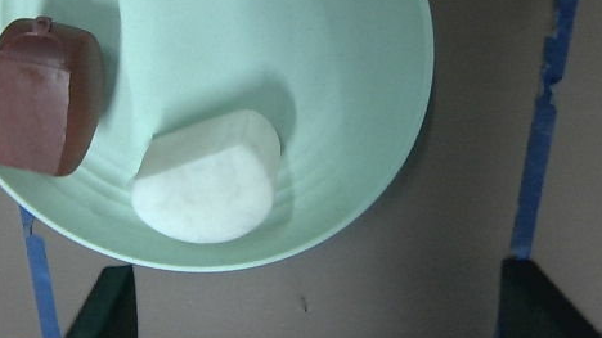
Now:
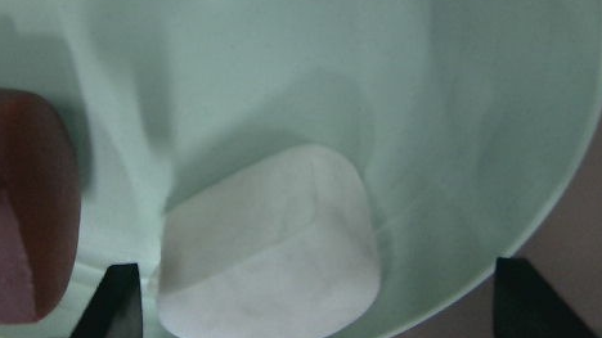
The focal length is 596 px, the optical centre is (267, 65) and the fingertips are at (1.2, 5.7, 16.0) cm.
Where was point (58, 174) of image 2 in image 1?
[95, 87]
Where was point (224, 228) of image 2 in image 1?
[184, 146]
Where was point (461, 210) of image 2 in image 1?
[341, 181]
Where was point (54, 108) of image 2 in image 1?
[101, 52]
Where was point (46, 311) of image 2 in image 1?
[63, 173]
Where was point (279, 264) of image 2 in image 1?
[212, 168]
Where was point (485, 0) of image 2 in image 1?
[370, 41]
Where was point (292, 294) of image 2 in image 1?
[216, 192]
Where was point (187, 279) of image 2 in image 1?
[154, 170]
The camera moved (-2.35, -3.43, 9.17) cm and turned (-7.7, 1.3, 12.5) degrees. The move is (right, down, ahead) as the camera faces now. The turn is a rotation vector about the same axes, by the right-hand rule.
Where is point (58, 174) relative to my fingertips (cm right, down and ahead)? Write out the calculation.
In image 1: (95, 87)
Lens distortion: small
Without the rotation = (95, 87) rotated by (7.7, -1.3, -12.5) degrees = (81, 46)
Disparity in y = 46 - 174 = -128 px
Pixels from centre = 46 - 65 = -19 px
Depth = (focal length * move down - pixels from centre * move ahead) / disparity = (596 * (-3.43) - (-19) * 9.17) / (-128) = (-2044.28 - (-174.23)) / (-128) = -1870.05 / (-128) = 14.6 cm
Right of the camera = (x - centre x) * depth / focal length = (58 - 267) * 14.6 / 596 = -5.1 cm
Down from the camera = (y - centre y) * depth / focal length = (174 - 65) * 14.6 / 596 = 2.7 cm
Offset = (right, down, depth) - fingertips = (-5.1, 2.7, 14.6) - (1.2, 5.7, 16.0) = (-6.3, -3.0, -1.4) cm
Between the fingers? no
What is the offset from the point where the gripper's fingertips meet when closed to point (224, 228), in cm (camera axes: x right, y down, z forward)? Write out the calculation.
In image 1: (184, 146)
Lens distortion: small
Without the rotation = (184, 146) rotated by (7.7, -1.3, -12.5) degrees = (182, 83)
Disparity in y = 83 - 228 = -145 px
Pixels from centre = 83 - 65 = 18 px
Depth = (focal length * move down - pixels from centre * move ahead) / disparity = (596 * (-3.43) - 18 * 9.17) / (-145) = (-2044.28 - 165.06) / (-145) = -2209.34 / (-145) = 15.2 cm
Right of the camera = (x - centre x) * depth / focal length = (224 - 267) * 15.2 / 596 = -1.1 cm
Down from the camera = (y - centre y) * depth / focal length = (228 - 65) * 15.2 / 596 = 4.2 cm
Offset = (right, down, depth) - fingertips = (-1.1, 4.2, 15.2) - (1.2, 5.7, 16.0) = (-2.3, -1.5, -0.8) cm
Between the fingers? maybe
